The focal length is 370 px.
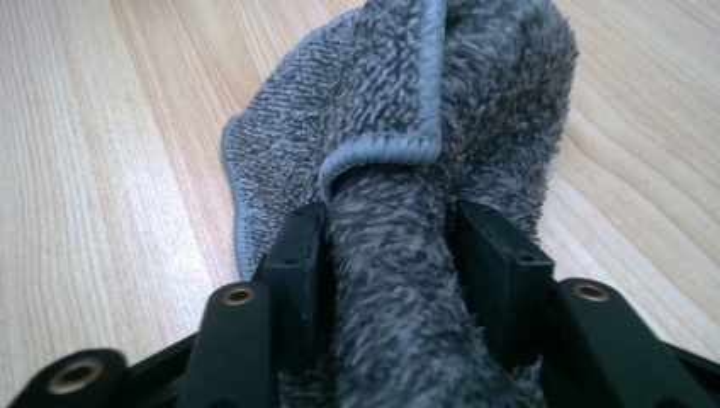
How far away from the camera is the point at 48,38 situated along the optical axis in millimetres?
172

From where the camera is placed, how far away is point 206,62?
0.546 feet

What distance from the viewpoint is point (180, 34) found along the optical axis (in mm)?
174

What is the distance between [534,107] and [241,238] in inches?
3.55

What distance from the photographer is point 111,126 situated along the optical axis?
0.492 feet

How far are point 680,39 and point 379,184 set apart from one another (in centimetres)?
19.0

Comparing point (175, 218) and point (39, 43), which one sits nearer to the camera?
point (175, 218)

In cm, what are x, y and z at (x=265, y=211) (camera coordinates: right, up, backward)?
(-2.8, -0.2, -11.0)

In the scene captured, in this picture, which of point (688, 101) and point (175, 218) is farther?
point (688, 101)

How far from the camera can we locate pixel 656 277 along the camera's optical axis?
0.124 metres

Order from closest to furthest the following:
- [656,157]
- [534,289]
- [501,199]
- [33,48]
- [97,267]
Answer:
1. [534,289]
2. [501,199]
3. [97,267]
4. [656,157]
5. [33,48]

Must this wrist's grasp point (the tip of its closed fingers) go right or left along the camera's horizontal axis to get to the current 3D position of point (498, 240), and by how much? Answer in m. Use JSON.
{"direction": "right", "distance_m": 0.019}

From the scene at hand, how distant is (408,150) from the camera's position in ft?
0.257

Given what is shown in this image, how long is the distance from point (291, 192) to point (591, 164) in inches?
4.63

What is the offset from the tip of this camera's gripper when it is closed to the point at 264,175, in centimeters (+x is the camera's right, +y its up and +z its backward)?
(-3.8, 1.5, -0.2)

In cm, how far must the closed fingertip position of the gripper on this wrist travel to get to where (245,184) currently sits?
4.8

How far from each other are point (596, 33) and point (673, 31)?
0.122ft

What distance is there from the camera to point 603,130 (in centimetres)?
15.1

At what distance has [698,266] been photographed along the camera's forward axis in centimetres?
12.6

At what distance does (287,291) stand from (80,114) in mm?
143

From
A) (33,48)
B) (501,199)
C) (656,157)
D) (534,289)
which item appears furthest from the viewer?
(33,48)

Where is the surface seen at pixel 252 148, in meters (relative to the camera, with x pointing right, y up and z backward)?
(-0.035, 0.018, -0.121)

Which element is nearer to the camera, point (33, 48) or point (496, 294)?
point (496, 294)

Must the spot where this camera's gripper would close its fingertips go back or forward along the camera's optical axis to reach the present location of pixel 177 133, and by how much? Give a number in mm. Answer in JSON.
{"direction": "forward", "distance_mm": 36}

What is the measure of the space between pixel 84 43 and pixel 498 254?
204 mm

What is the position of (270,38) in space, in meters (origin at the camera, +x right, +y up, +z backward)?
(-0.042, 0.078, -0.174)

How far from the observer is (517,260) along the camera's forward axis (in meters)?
0.067
